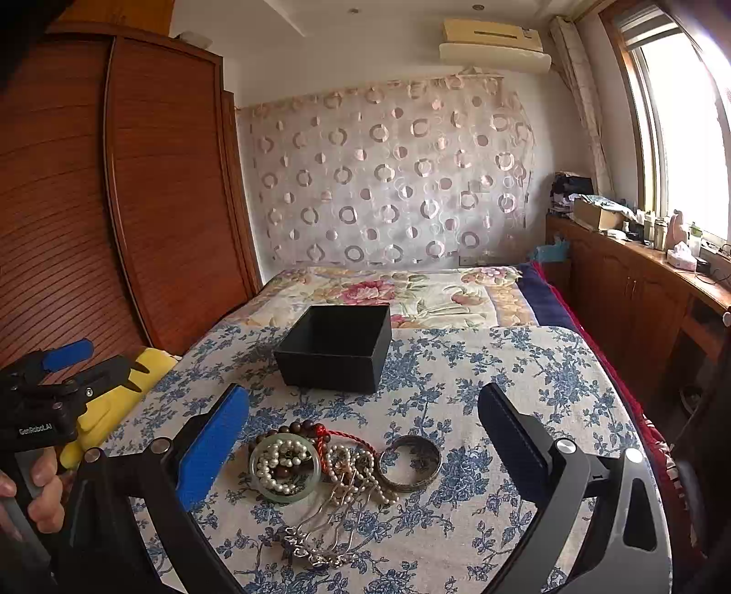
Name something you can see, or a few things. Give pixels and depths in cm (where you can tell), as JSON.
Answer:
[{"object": "metal bangle", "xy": [410, 462]}, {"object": "wooden counter", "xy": [639, 273]}, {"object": "silver hair comb", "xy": [320, 525], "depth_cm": 18.5}, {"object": "pale green bangle", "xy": [283, 471]}, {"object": "red cord", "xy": [320, 432]}]

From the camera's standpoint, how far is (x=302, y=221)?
2.244 meters

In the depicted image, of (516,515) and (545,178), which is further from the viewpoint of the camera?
(545,178)

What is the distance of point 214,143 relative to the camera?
1091 mm

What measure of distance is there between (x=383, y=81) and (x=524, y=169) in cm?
128.3

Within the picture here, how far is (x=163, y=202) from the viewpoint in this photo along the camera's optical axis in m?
0.854

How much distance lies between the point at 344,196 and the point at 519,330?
1.968 metres

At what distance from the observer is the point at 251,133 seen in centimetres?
194.7

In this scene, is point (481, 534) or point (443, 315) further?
point (443, 315)

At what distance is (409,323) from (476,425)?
0.769 meters

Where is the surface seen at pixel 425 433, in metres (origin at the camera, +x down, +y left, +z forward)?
(0.131, -0.064, 0.267)

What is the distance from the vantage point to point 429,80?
156.4 centimetres

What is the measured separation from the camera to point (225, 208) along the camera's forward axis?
4.106 feet

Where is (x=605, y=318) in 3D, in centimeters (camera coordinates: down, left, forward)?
(5.8, -135.5, 114.7)

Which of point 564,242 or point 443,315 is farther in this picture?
point 564,242

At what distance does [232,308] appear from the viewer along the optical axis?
4.423ft

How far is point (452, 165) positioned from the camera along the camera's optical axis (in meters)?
1.839

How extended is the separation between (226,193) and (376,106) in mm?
1330
